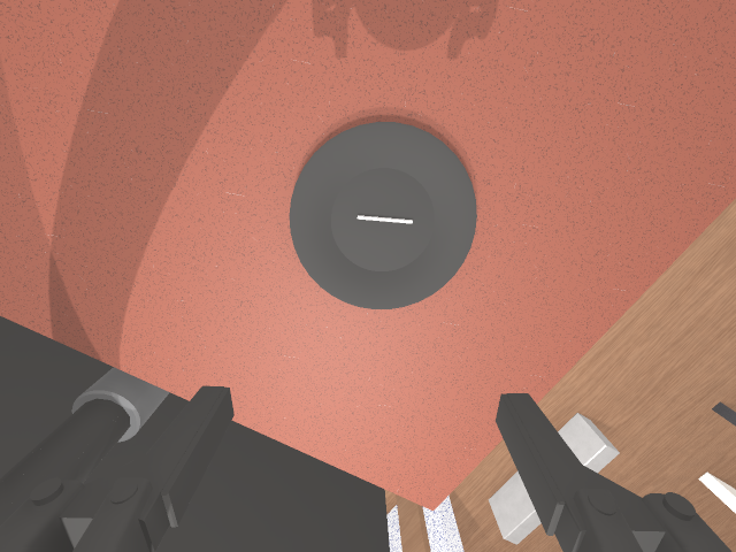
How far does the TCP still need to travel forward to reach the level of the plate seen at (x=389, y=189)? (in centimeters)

31.3 cm

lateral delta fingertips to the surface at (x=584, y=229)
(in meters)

right 0.265 m

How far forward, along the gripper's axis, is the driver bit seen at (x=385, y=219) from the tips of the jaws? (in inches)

12.1 in

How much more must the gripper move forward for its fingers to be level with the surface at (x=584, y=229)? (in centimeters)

32.4 cm

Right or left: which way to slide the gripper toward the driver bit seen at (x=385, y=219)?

right

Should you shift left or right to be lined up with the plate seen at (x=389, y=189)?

right

